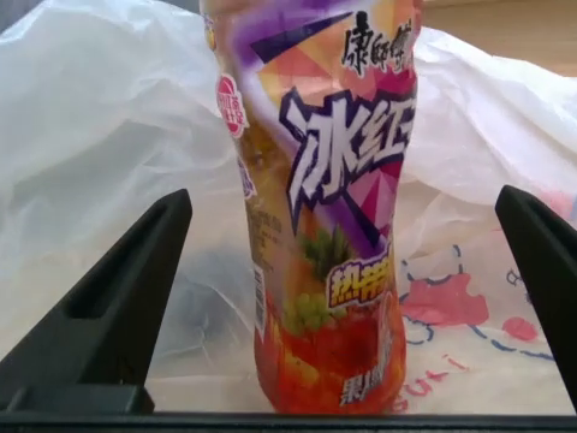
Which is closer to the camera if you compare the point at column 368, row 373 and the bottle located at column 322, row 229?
The bottle located at column 322, row 229.
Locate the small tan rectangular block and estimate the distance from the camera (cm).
I can't spot any small tan rectangular block.
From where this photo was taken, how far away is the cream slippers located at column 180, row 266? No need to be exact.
No cream slippers in view, so I can't say.
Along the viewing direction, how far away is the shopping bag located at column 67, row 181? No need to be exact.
15 centimeters.
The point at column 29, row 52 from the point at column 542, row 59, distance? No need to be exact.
36 centimeters.
